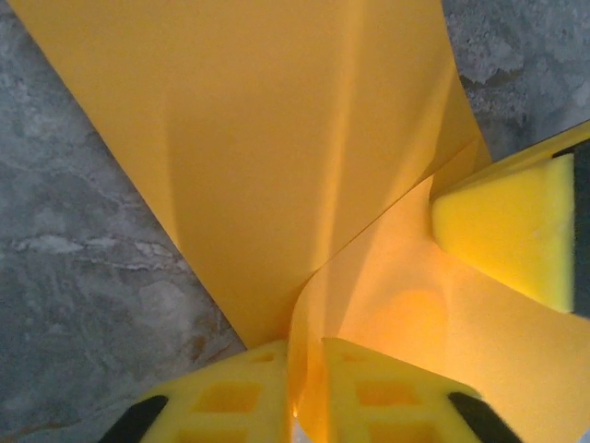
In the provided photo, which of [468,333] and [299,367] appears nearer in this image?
[299,367]

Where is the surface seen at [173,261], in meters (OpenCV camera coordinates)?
(-0.028, 0.009, 0.081)

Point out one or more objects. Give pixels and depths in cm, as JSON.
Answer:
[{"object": "paper", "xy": [277, 138], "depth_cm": 8.9}]

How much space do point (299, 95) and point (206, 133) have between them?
2.6cm

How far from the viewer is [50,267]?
0.071 m

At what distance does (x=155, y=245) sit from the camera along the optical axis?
79 mm

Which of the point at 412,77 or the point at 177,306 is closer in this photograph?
the point at 177,306

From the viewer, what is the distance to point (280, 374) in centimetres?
7.1

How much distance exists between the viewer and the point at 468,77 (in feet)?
0.376

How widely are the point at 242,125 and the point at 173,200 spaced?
0.078 feet

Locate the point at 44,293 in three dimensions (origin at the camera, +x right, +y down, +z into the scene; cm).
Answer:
(-5.1, 1.4, 7.1)

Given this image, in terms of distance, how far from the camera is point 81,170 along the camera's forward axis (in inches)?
2.85

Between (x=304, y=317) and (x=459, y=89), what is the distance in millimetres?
85

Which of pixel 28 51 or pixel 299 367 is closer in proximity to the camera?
pixel 28 51

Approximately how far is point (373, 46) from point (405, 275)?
0.213 feet

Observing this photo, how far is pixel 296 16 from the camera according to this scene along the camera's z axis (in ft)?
0.293

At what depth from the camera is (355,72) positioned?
97 mm

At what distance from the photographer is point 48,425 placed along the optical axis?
73 millimetres
